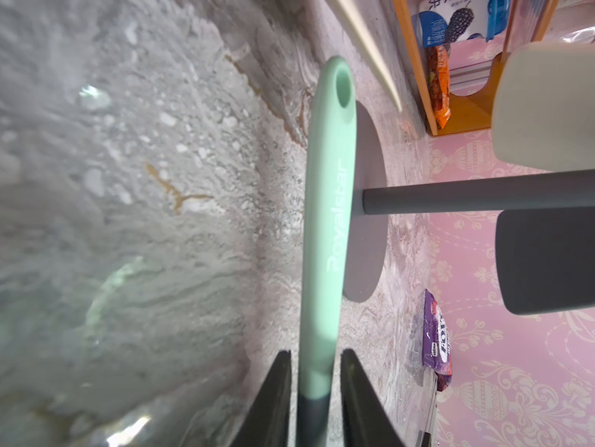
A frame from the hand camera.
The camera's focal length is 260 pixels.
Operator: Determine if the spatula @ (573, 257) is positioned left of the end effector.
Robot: No
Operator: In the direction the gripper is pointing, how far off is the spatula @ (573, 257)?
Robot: 86 millimeters
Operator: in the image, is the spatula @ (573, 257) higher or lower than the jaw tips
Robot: Higher
